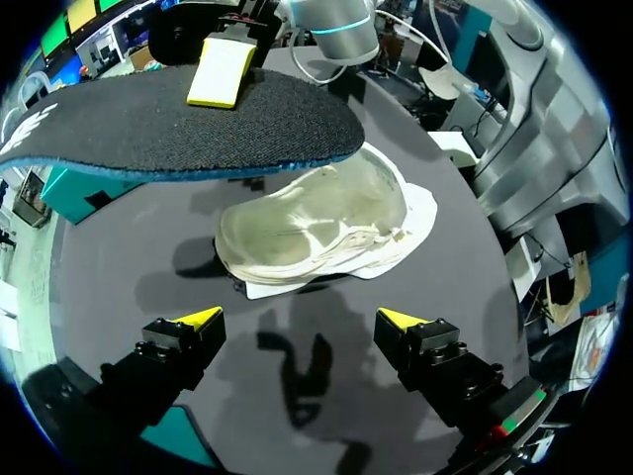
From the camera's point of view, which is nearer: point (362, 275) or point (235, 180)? Point (362, 275) is in front.
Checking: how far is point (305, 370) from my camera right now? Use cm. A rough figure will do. About 22 cm from the camera.
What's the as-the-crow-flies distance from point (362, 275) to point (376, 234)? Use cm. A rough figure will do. The distance is about 9 cm.
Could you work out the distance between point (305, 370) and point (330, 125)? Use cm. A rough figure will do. About 25 cm apart.
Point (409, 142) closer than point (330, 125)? no
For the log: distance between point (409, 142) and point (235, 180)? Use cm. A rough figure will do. 36 cm
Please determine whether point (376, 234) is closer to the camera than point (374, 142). yes
